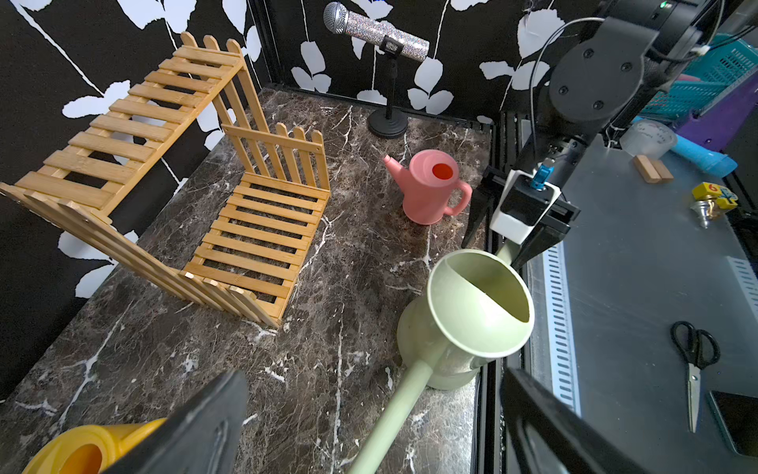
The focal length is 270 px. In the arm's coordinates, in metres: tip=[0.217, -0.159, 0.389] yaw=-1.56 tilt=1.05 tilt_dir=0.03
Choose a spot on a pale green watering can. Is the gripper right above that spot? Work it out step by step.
Pale green watering can: pixel (467, 323)
Spot straight below the gripper: (378, 408)
Offset right in the image ≈ 0.092 m
Offset up in the image ≈ 0.064 m
Image right, in the arm's axes = (cos(yaw), sin(yaw)) = (cos(-1.56), sin(-1.56)) = (0.011, -1.000)
Image up, in the arm's axes = (-sin(yaw), cos(yaw)) = (1.000, 0.011)
Move = offset right × image right + offset up × image up = 0.092 × (0.011, -1.000) + 0.064 × (1.000, 0.011) = (0.065, -0.091) m
New position = tip + move = (0.217, -0.159) + (0.065, -0.091) = (0.282, -0.250) m
Length of the move = √(0.065² + (-0.091)²) = 0.112 m
Lined up (within 0.02 m)? 0.112 ≥ 0.02, so no
